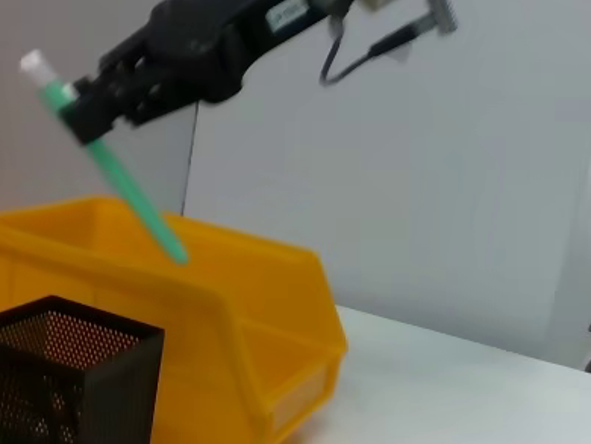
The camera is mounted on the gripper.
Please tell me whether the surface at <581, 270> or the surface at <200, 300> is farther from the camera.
The surface at <581, 270>.
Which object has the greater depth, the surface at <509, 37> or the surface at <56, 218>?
The surface at <509, 37>.
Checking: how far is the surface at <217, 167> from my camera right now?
980 millimeters.
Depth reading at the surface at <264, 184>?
968 millimeters.
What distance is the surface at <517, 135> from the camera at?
884 millimeters.
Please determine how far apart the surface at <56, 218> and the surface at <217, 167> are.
356 millimeters.
